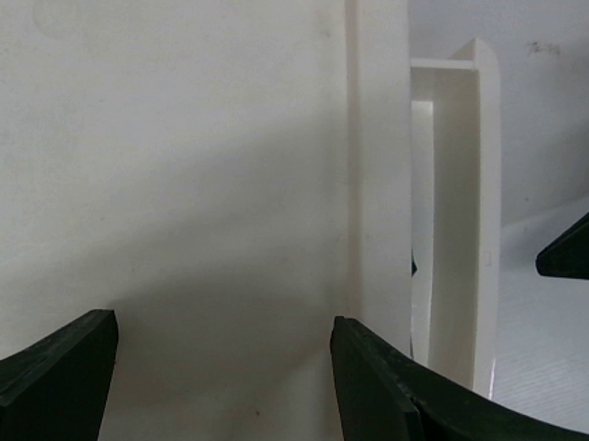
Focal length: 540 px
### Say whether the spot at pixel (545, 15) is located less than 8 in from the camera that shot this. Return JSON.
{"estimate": false}

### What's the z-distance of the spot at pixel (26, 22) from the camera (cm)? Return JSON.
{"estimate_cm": 15.0}

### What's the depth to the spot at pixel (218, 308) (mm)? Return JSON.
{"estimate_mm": 154}

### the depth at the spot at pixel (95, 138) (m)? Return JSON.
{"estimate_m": 0.151}

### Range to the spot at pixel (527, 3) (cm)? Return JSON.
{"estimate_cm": 43.8}

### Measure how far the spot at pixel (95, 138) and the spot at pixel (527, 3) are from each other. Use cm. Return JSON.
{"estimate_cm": 39.4}

